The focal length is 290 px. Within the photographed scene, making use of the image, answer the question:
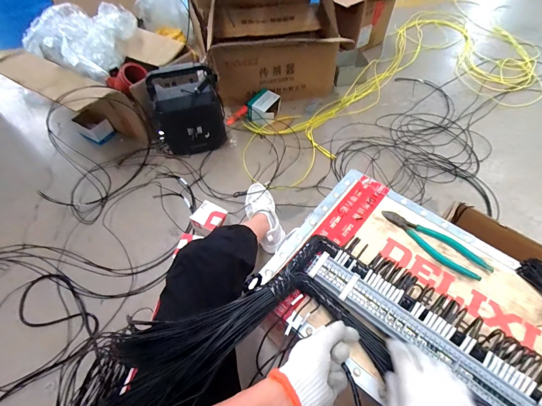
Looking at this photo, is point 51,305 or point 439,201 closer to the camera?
point 51,305

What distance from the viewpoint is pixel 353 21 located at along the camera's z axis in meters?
1.447

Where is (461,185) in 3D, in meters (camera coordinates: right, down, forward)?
(0.708, -0.064, 1.092)

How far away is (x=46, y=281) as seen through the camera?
87.6 cm

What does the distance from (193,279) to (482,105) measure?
5.031ft

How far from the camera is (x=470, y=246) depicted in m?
0.516

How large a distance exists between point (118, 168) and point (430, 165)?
119.2 centimetres

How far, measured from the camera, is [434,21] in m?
1.827

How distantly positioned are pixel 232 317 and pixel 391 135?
1093mm

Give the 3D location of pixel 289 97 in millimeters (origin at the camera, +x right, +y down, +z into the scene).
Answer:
(85, -492, 1368)

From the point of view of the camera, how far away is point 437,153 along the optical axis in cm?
118.3

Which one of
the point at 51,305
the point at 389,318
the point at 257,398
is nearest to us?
the point at 257,398

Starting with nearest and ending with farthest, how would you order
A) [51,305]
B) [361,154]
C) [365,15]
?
[51,305] → [361,154] → [365,15]

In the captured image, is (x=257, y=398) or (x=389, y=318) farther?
(x=389, y=318)

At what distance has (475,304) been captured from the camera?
46.4 centimetres

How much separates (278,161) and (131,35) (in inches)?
29.56

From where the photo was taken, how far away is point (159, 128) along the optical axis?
1095 millimetres

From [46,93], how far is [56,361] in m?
0.809

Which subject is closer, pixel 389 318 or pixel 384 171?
pixel 389 318

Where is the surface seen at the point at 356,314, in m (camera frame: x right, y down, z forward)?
(0.123, 0.159, 0.421)

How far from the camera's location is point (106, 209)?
1010mm

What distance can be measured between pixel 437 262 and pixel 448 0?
2.448 meters

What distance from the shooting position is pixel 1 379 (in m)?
0.746
